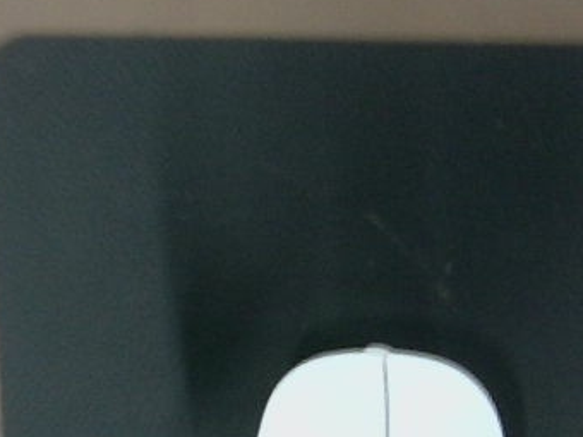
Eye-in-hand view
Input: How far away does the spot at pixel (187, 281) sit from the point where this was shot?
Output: 17 cm
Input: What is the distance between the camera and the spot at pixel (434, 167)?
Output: 18 cm
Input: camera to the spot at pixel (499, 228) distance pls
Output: 18 cm
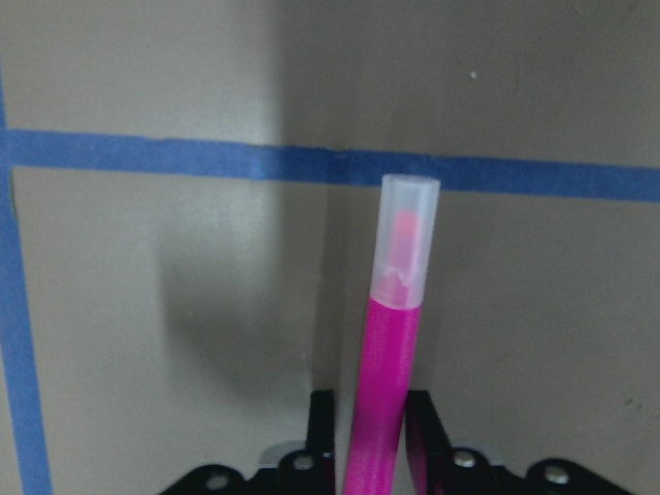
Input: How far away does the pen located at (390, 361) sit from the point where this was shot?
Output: 14 cm
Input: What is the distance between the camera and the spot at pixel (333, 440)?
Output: 13 cm
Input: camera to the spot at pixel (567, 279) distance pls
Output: 15 cm
